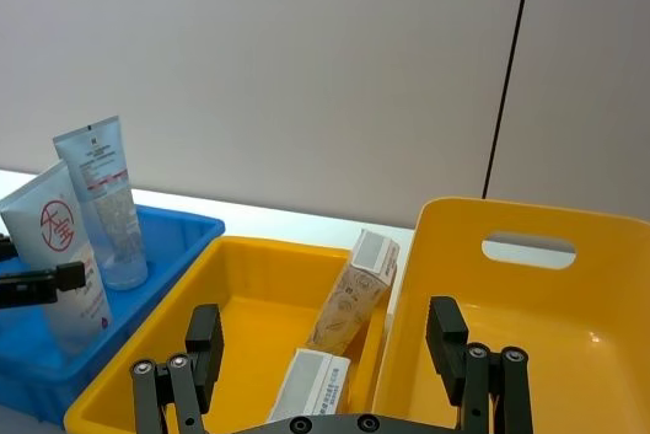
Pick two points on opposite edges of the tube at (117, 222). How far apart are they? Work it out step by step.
Physical size ≈ 15.7 cm
Opposite edges: (84, 127), (139, 284)
Apparent size = √((139 - 84)² + (284 - 127)²) = 166 px
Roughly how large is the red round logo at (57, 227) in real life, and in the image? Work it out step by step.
Physical size ≈ 3.6 cm
Opposite edges: (57, 201), (57, 251)
Apparent size = 251 - 201 = 50 px
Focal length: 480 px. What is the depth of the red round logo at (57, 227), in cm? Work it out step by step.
Depth = focal length · physical size / apparent size = 480 · 3.6 / 50 = 34.6 cm
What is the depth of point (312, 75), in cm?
52.5
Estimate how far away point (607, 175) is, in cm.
48.6
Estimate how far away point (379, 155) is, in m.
0.554
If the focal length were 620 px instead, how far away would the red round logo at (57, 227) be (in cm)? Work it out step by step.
Depth = focal length · physical size / apparent size = 620 · 3.6 / 50 = 44.6 cm
